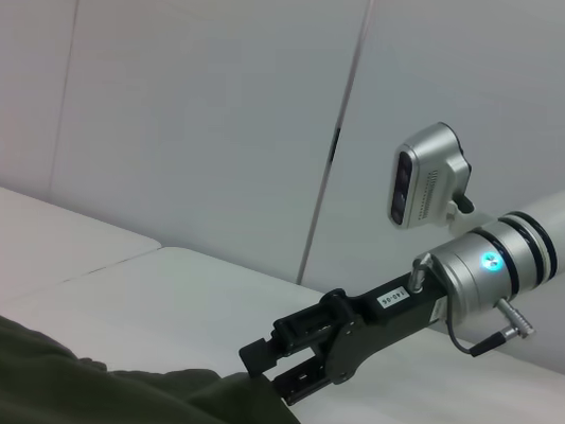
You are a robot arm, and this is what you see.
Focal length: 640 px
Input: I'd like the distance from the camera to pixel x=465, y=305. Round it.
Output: 46 cm.
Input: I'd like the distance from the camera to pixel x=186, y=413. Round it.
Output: 41 cm.
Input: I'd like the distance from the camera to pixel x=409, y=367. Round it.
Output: 63 cm.
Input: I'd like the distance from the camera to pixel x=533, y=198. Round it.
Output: 72 cm.
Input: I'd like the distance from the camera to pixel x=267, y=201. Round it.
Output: 81 cm.
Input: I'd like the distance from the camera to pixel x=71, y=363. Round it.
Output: 44 cm.
